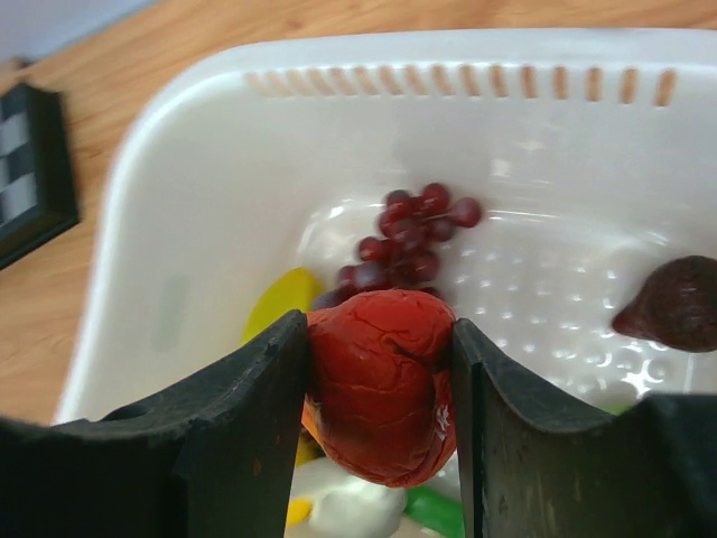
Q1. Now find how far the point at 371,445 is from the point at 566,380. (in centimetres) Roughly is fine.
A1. Around 20 centimetres.

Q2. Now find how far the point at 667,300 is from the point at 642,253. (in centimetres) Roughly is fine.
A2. Around 5 centimetres.

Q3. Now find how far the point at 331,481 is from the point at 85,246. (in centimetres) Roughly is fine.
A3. Around 36 centimetres.

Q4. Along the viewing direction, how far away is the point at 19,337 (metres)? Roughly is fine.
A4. That's 0.52 metres.

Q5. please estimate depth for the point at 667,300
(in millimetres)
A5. Approximately 229 millimetres.

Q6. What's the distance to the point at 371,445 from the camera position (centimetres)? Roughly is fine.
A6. 13 centimetres, roughly.

